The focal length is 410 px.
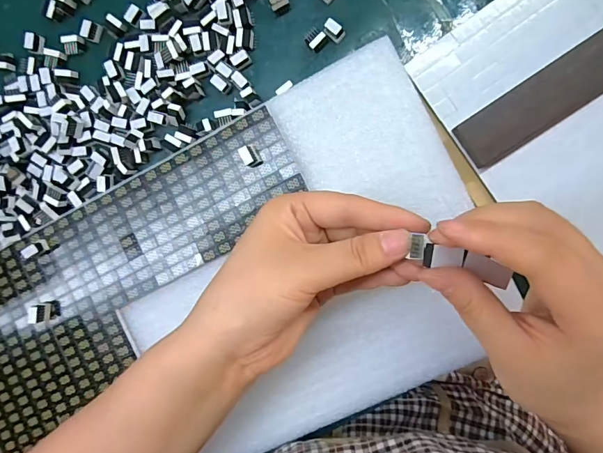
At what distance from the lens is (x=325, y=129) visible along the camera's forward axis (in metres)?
0.260

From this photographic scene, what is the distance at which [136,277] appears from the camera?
290 millimetres

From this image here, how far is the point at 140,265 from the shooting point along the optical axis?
28.9 centimetres

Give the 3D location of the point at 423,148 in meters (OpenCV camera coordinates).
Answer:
(0.077, -0.050, 0.252)

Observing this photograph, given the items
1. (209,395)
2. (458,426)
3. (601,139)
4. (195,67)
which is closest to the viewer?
(209,395)

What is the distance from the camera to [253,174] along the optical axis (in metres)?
0.268

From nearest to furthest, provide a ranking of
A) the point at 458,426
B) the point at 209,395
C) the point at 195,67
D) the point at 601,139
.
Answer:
the point at 209,395, the point at 601,139, the point at 195,67, the point at 458,426

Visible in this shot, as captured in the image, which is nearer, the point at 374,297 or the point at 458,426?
the point at 374,297

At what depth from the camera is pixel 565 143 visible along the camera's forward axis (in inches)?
9.61

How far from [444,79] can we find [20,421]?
1.243 feet

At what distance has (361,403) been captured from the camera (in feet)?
0.903

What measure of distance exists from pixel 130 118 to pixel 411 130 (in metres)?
0.193

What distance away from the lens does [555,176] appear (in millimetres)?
248

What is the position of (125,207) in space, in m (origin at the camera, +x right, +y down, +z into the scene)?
(-0.121, -0.014, 0.288)

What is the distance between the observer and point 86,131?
0.294m

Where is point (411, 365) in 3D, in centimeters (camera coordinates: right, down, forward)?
(7.2, 9.0, 26.7)

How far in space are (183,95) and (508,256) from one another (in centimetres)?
23.1

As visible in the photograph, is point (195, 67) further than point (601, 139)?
Yes

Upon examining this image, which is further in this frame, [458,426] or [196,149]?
[458,426]

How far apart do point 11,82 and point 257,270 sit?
25.3 cm

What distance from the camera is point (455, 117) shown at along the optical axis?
0.253 metres

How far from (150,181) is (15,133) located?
11.0cm

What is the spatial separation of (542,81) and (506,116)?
0.096 feet
